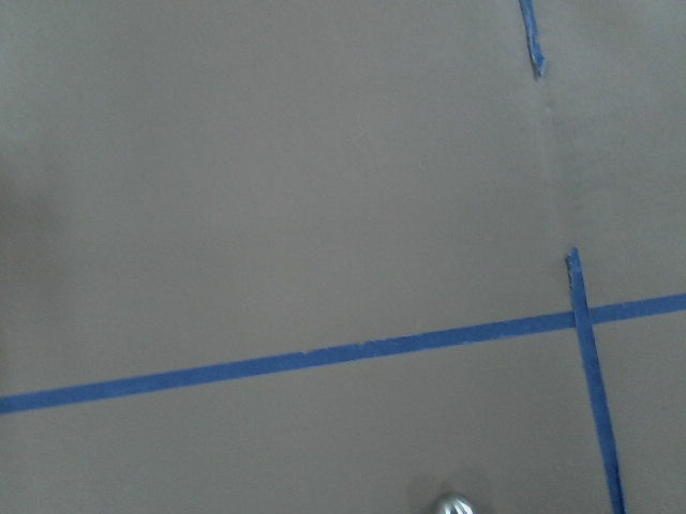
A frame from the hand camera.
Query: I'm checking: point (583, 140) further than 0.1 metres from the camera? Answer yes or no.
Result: yes
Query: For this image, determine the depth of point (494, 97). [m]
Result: 0.344
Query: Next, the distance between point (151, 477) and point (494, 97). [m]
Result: 0.343
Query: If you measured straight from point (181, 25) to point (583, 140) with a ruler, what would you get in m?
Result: 0.295
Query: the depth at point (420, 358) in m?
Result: 0.325
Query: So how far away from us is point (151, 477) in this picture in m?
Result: 0.325
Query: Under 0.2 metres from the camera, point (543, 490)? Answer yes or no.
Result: no
